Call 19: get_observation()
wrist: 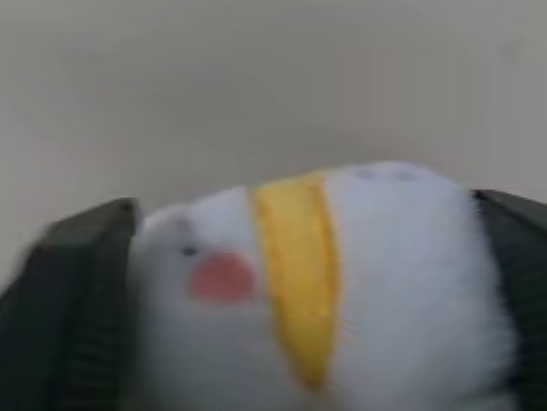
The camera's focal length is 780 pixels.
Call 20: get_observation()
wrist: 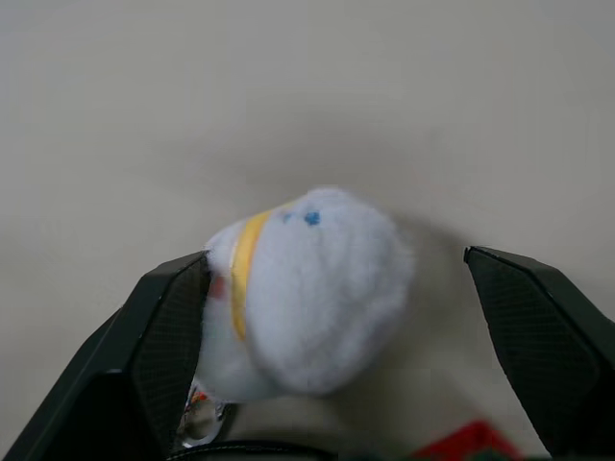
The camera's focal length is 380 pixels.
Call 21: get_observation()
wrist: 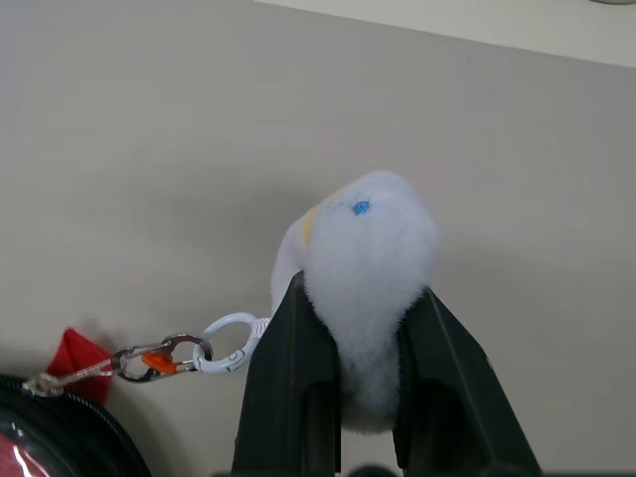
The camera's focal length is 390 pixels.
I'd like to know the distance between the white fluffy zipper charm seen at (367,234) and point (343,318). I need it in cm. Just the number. 1.5
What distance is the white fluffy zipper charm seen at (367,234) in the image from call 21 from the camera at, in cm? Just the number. 6.8
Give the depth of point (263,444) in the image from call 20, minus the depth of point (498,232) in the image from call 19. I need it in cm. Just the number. 2.0
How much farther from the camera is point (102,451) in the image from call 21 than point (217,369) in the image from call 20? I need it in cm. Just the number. 6.6
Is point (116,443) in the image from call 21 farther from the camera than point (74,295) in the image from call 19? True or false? true
